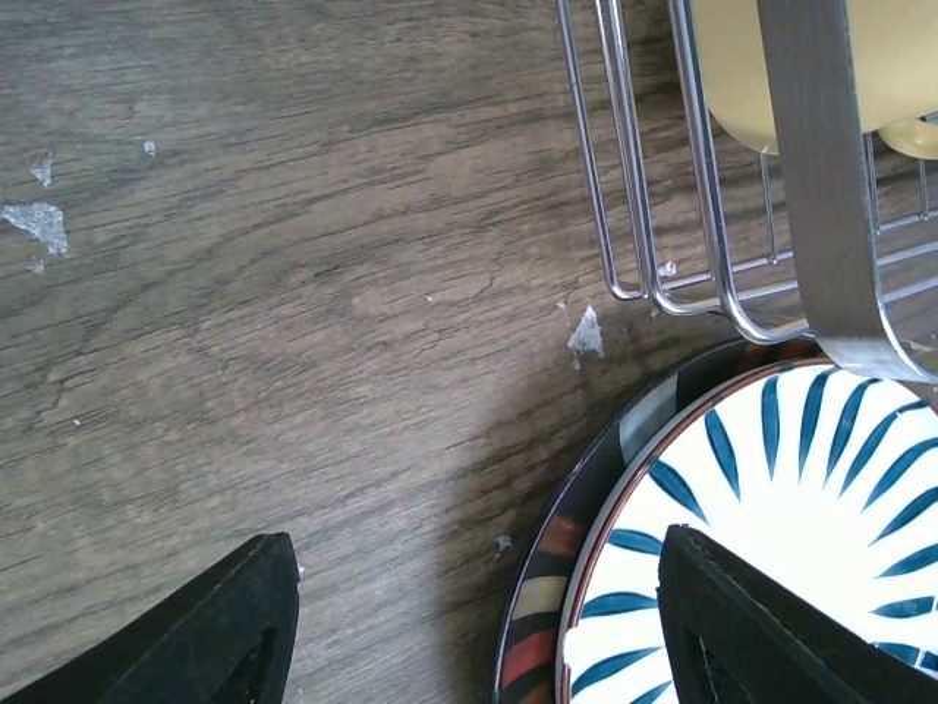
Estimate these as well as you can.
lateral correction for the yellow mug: Right.
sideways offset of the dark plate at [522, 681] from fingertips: Right: 1.4 centimeters.
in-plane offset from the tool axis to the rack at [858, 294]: Right: 6.2 centimeters, up: 4.2 centimeters.
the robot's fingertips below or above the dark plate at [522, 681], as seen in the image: Above.
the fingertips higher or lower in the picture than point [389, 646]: Higher.
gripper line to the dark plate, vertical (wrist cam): Down: 9.4 centimeters.
